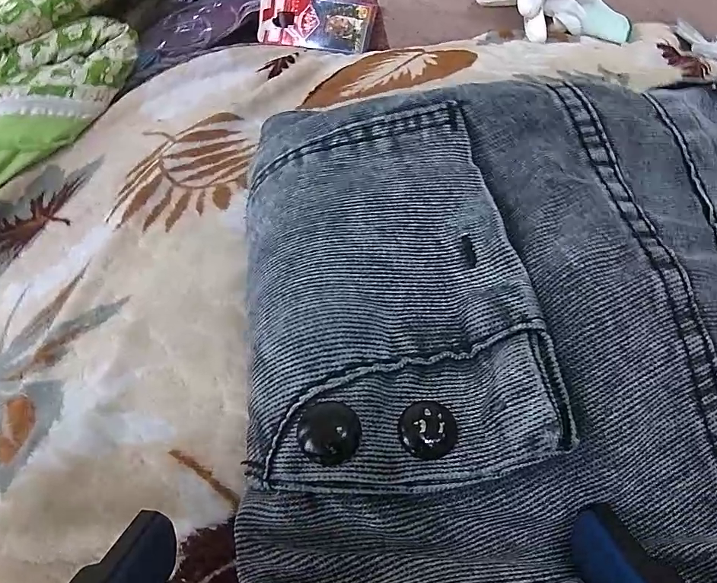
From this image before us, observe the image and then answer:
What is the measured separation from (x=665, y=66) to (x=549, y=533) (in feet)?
1.41

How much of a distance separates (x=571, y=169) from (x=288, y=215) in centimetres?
9.2

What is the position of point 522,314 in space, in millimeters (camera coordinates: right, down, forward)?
(39, 5, 108)

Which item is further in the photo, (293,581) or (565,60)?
(565,60)

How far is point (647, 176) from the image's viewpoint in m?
0.13

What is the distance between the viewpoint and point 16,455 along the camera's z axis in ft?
0.50

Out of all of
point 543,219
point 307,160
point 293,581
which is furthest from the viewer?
point 307,160

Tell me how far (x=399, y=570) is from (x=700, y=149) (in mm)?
174

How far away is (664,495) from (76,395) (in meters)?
0.21

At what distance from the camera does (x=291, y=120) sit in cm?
17.6

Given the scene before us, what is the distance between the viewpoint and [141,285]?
215 mm

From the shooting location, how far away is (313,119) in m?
0.17

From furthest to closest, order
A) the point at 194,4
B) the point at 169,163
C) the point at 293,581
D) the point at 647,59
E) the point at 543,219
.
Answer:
the point at 194,4, the point at 647,59, the point at 169,163, the point at 543,219, the point at 293,581

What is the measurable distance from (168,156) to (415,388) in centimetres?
28.1

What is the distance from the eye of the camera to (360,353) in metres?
0.11

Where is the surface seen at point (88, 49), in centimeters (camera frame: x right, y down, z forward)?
(-26.1, -25.3, 36.3)

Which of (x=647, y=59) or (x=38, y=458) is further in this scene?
(x=647, y=59)

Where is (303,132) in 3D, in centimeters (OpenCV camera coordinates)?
(-2.0, -5.9, 16.4)

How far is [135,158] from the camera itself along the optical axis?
0.33 m

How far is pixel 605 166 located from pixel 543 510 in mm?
111

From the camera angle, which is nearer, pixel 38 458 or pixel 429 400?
pixel 429 400

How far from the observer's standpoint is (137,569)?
0.08 metres

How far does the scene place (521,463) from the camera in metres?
0.09
